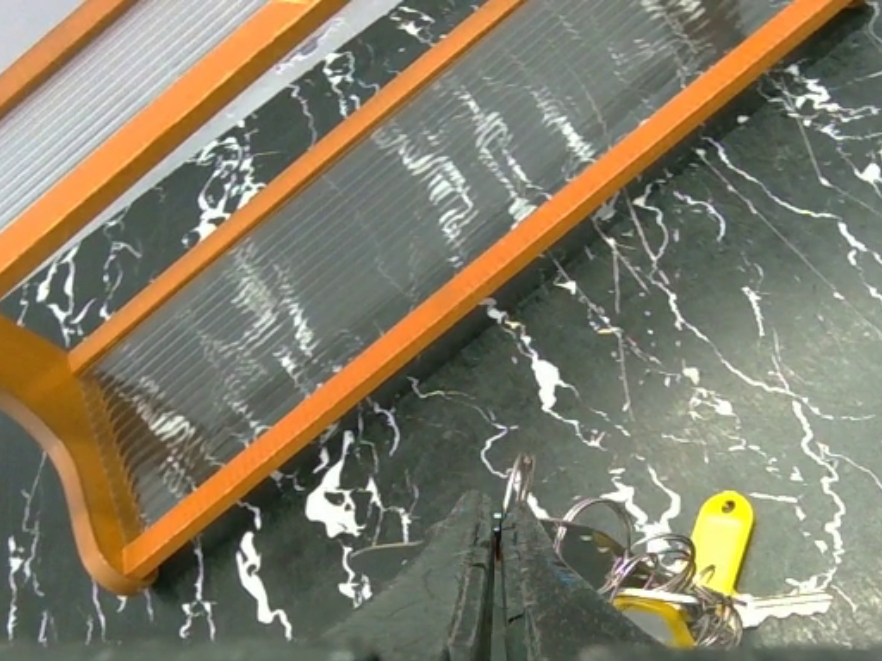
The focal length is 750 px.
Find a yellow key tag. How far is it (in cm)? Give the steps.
Pixel: (727, 517)
Endpoints: (708, 586), (731, 491)
Span in the image = √((731 − 708)² + (586 − 491)²) = 98 px
Actual span ≈ 3.9 cm
Distance from the camera = focal length × actual span ÷ span in the image = 750 × 3.9 ÷ 98 = 29.8 cm
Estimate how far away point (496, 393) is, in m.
0.365
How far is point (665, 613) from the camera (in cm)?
28.7
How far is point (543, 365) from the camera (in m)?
0.361
